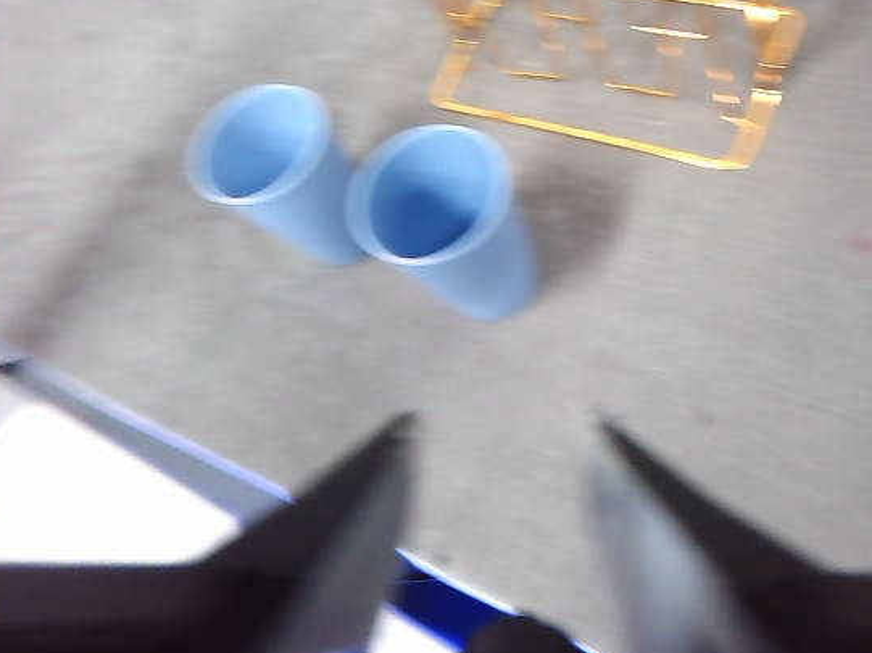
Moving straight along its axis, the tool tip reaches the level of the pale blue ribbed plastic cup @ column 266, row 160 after 36 cm.
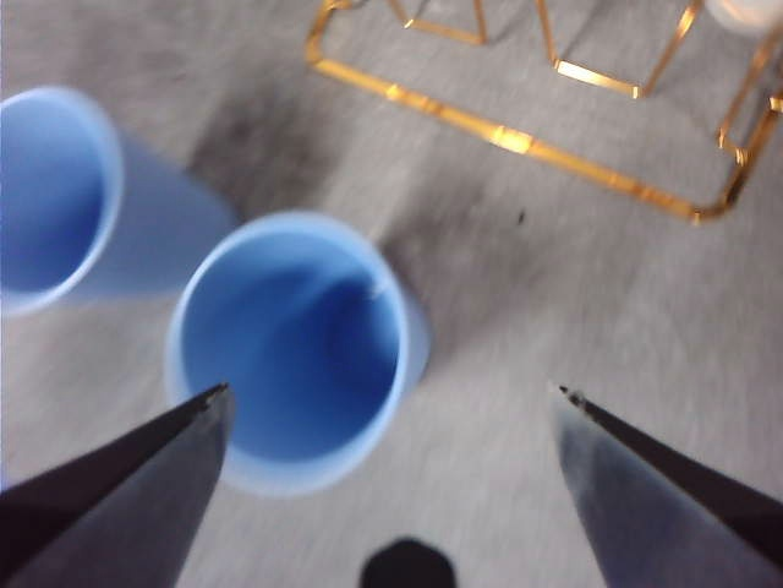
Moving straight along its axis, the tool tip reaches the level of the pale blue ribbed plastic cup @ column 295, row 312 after 12 cm.
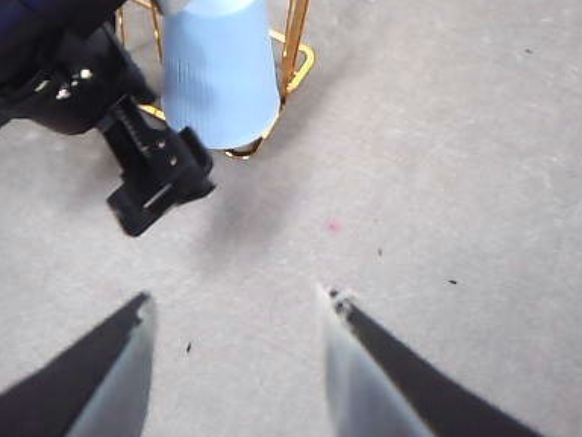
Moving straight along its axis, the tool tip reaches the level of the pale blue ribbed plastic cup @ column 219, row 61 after 28 cm.
